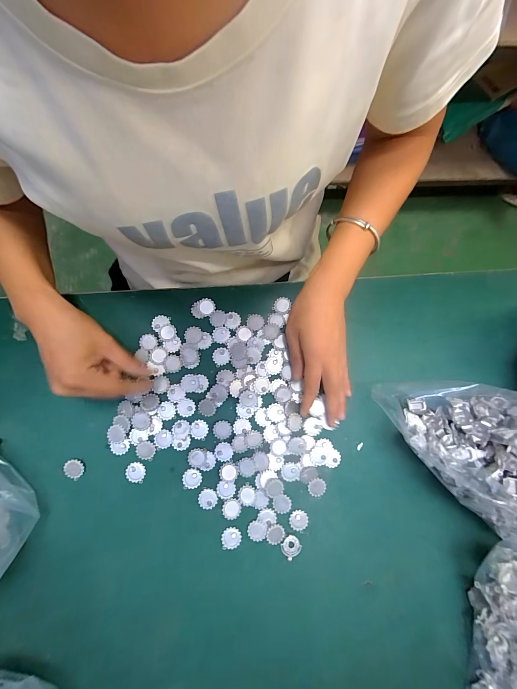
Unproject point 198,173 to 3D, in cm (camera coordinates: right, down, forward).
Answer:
(-4.0, -11.2, 18.6)

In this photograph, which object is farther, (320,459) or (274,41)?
(320,459)

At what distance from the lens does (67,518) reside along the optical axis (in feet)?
1.002

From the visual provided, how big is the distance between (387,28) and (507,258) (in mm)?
1307

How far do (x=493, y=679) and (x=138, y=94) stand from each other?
22.65 inches

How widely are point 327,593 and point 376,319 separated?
31.4 cm

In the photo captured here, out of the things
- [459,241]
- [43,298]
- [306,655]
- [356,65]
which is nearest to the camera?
[356,65]

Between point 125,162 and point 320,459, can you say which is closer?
point 125,162

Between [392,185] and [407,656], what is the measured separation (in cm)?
49.5

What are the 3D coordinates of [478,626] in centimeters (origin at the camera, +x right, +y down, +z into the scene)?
(22.8, 29.1, 29.3)

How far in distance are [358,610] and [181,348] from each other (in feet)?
1.129

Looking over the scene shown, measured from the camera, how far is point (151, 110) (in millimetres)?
162

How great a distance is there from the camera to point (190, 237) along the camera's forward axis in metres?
0.224

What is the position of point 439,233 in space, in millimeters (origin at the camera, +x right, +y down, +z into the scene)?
(733, -448, 1145)

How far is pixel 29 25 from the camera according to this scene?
0.131 meters

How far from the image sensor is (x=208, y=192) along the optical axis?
195 mm

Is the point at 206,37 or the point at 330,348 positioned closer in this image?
the point at 206,37

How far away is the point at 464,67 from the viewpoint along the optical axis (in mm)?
226

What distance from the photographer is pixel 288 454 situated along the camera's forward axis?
0.322 m

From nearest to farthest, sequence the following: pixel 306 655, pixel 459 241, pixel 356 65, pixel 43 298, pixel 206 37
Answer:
pixel 206 37, pixel 356 65, pixel 43 298, pixel 306 655, pixel 459 241

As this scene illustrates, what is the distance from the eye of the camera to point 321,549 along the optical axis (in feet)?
1.026

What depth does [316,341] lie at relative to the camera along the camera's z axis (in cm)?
29.5

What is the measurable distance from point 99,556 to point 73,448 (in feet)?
0.384
